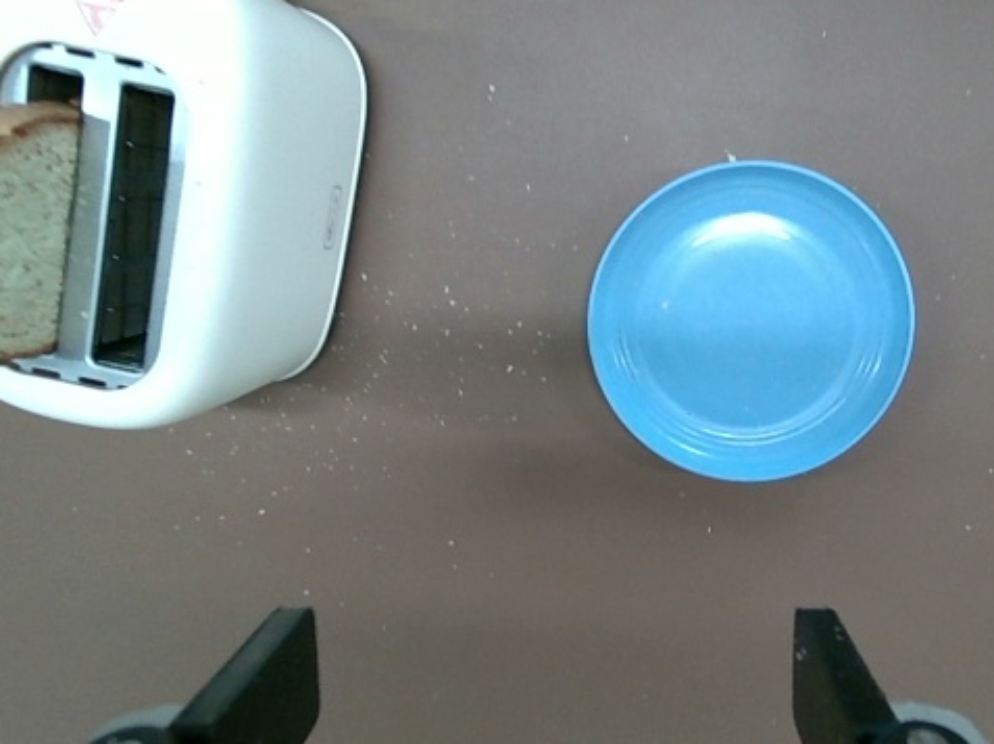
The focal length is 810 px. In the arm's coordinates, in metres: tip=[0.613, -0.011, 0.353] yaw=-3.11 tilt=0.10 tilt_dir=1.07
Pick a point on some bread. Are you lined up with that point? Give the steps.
Bread: at (7, 163)
Going straight down, the gripper lands at: (620, 324)
Error right in the picture ≈ -0.234 m
Error up in the picture ≈ 0.100 m
Picture right, in the arm's axes = (cos(yaw), sin(yaw)) = (cos(-3.11), sin(-3.11)) = (-1.000, -0.032)
Picture up, in the arm's axes = (-sin(yaw), cos(yaw)) = (0.032, -1.000)
Move = error right × picture right + error up × picture up = -0.234 × (-1.000, -0.032) + 0.100 × (0.032, -1.000) = (0.237, -0.093) m
Goal = tip + move = (0.613, -0.011) + (0.237, -0.093) = (0.850, -0.104) m
Length of the move = √(0.237² + (-0.093)²) = 0.255 m
Lined up (within 0.02 m)? 0.255 ≥ 0.02, so no
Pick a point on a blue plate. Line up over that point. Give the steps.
Blue plate: at (753, 315)
Going straight down, the gripper lands at: (620, 324)
Error right in the picture ≈ 0.084 m
Error up in the picture ≈ 0.002 m
Picture right, in the arm's axes = (cos(yaw), sin(yaw)) = (cos(-3.11), sin(-3.11)) = (-1.000, -0.032)
Picture up, in the arm's axes = (-sin(yaw), cos(yaw)) = (0.032, -1.000)
Move = error right × picture right + error up × picture up = 0.084 × (-1.000, -0.032) + 0.002 × (0.032, -1.000) = (-0.084, -0.005) m
Goal = tip + move = (0.613, -0.011) + (-0.084, -0.005) = (0.529, -0.016) m
Length of the move = √((-0.084)² + (-0.005)²) = 0.084 m
Lined up to begin with (within 0.02 m)? 0.084 ≥ 0.02, so no
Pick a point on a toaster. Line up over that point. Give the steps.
Toaster: at (219, 96)
Going straight down, the gripper lands at: (620, 324)
Error right in the picture ≈ -0.166 m
Error up in the picture ≈ 0.128 m
Picture right, in the arm's axes = (cos(yaw), sin(yaw)) = (cos(-3.11), sin(-3.11)) = (-1.000, -0.032)
Picture up, in the arm's axes = (-sin(yaw), cos(yaw)) = (0.032, -1.000)
Move = error right × picture right + error up × picture up = -0.166 × (-1.000, -0.032) + 0.128 × (0.032, -1.000) = (0.170, -0.123) m
Goal = tip + move = (0.613, -0.011) + (0.170, -0.123) = (0.783, -0.134) m
Length of the move = √(0.170² + (-0.123)²) = 0.210 m
Lined up to begin with (within 0.02 m)? 0.210 ≥ 0.02, so no
